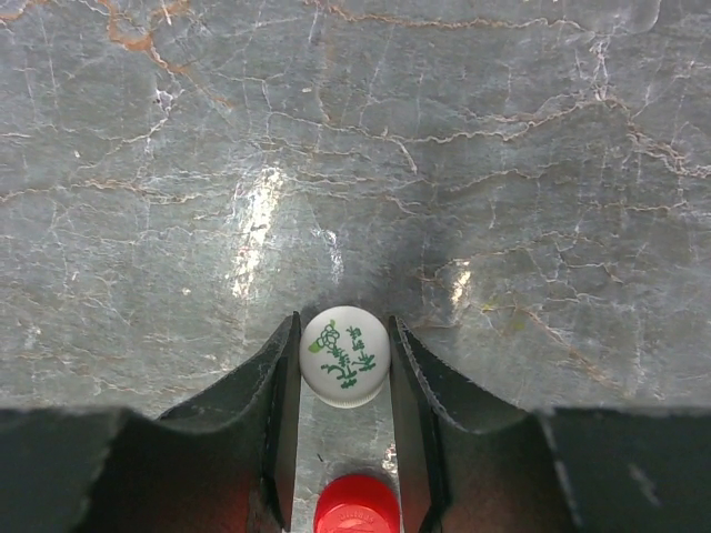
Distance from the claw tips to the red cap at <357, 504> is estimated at 62 mm.
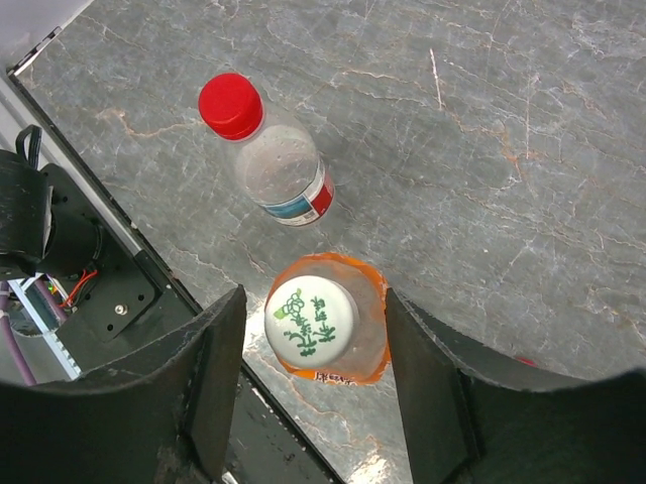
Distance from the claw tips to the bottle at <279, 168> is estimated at 126 mm.
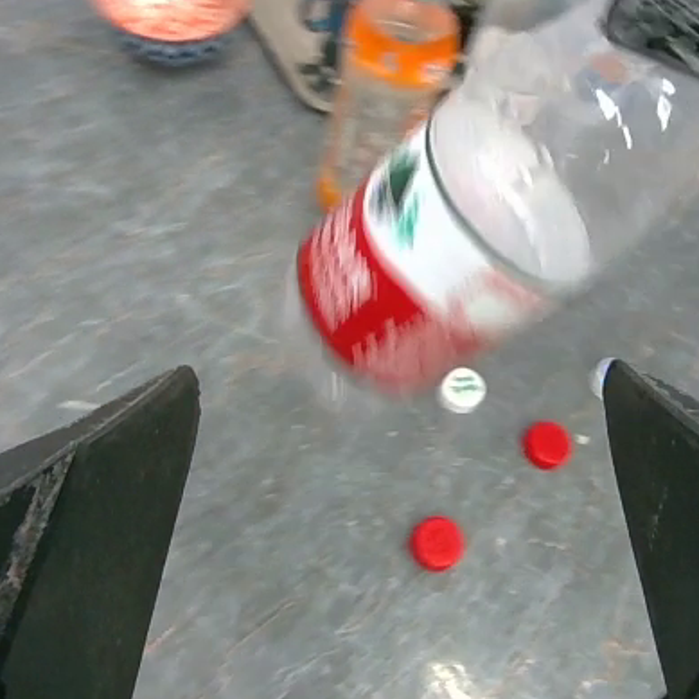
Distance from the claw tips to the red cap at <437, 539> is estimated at 305 mm.
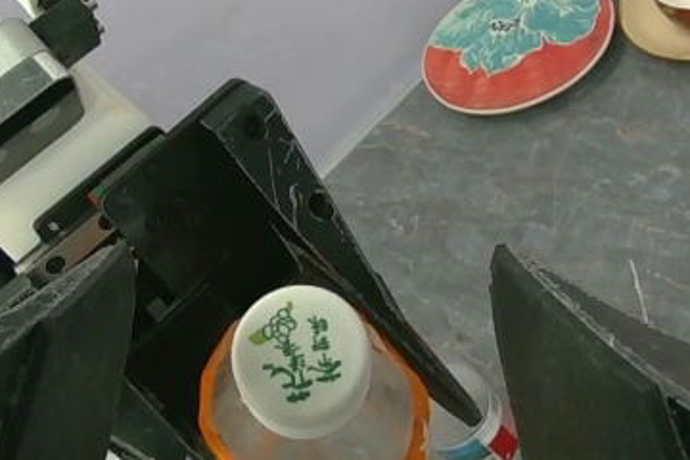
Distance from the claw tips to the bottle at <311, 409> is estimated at 32 mm.
